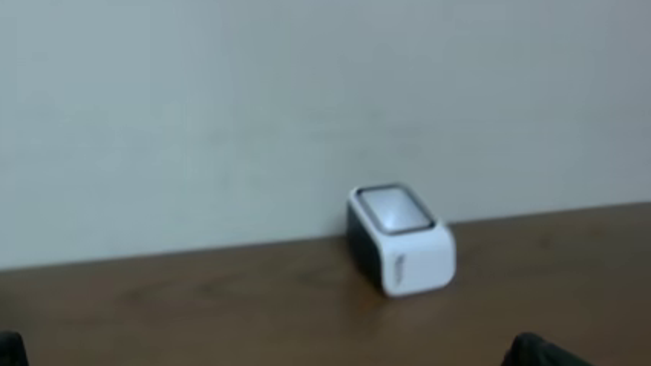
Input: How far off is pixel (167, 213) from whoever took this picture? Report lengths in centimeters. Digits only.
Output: 60.8
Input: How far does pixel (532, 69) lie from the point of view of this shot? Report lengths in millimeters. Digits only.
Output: 706
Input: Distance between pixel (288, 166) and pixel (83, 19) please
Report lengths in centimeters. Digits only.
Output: 29.5
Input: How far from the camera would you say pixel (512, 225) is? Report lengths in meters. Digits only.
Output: 0.740
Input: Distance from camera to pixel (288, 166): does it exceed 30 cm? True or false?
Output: true
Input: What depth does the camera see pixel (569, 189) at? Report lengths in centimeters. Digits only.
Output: 78.7
